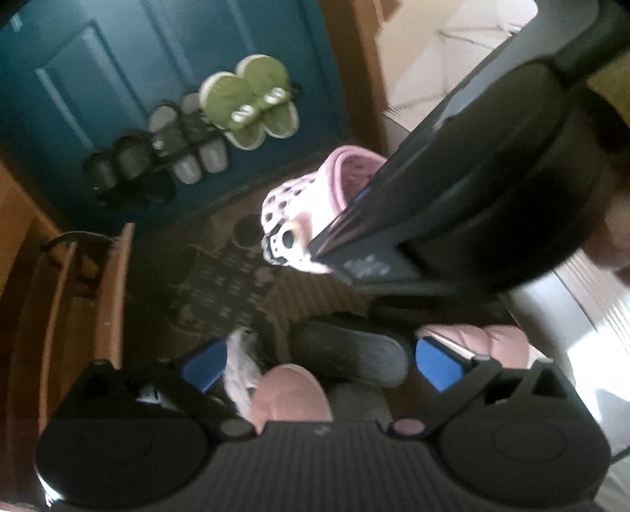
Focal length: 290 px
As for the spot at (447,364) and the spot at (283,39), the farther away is the spot at (283,39).
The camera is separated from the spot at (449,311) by 15.7 in.
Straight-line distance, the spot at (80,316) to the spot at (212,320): 14.9 in.
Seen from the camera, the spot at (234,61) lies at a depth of 23.4 in.
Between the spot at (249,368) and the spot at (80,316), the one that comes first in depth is the spot at (249,368).
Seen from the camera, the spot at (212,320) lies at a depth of 23.8 in.
